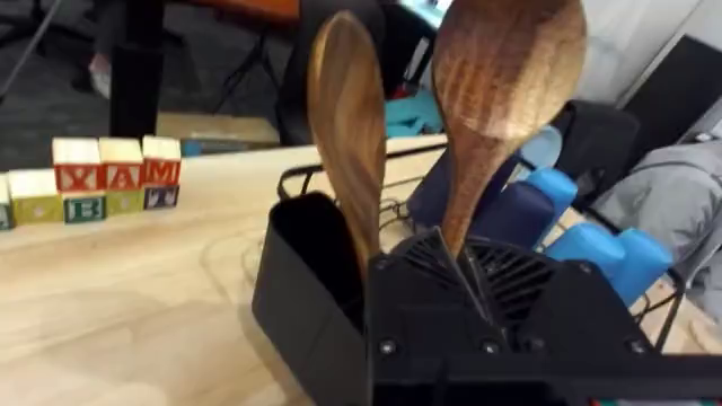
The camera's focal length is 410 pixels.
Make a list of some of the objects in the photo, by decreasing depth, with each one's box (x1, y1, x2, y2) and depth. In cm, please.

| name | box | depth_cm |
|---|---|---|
| black office chair | [0, 0, 93, 104] | 202.4 |
| black office chair | [276, 0, 385, 145] | 170.1 |
| black office chair | [553, 100, 640, 208] | 143.7 |
| blue cup | [613, 229, 673, 306] | 44.2 |
| blue cup | [545, 223, 625, 282] | 40.3 |
| wooden letter block | [144, 185, 179, 210] | 37.9 |
| wooden letter block | [106, 189, 144, 217] | 35.8 |
| wooden letter block | [142, 136, 180, 186] | 35.8 |
| wooden letter block | [63, 193, 106, 224] | 33.5 |
| wooden letter block | [99, 138, 143, 191] | 33.5 |
| wooden letter block | [52, 138, 105, 192] | 31.5 |
| wooden letter block | [8, 169, 63, 226] | 31.4 |
| black utensil holder | [252, 193, 368, 406] | 23.9 |
| wooden spatula | [308, 11, 386, 275] | 21.2 |
| wooden spoon | [433, 0, 585, 256] | 16.0 |

